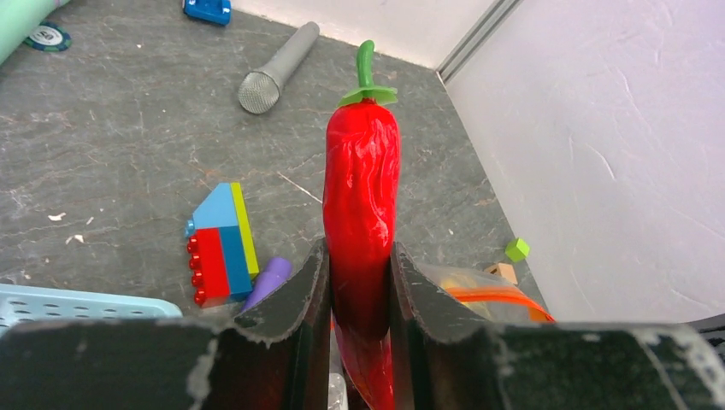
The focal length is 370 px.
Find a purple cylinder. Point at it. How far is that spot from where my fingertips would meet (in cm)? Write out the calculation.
Where the fingertips would meet: pixel (363, 252), depth ≈ 14.9 cm
Purple cylinder: pixel (275, 273), depth ≈ 34.4 cm
Ahead = object depth - fingertip depth = 34.4 - 14.9 = 19.5 cm
Right of the fingertips ≈ -8.4 cm
Down from the fingertips ≈ 4.4 cm
Straight-line distance = √(ahead² + right² + down²) = √(19.5² + (-8.4)² + 4.4²) = 21.7 cm
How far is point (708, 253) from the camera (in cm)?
45.2
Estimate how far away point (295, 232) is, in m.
0.41
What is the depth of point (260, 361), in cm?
4.5
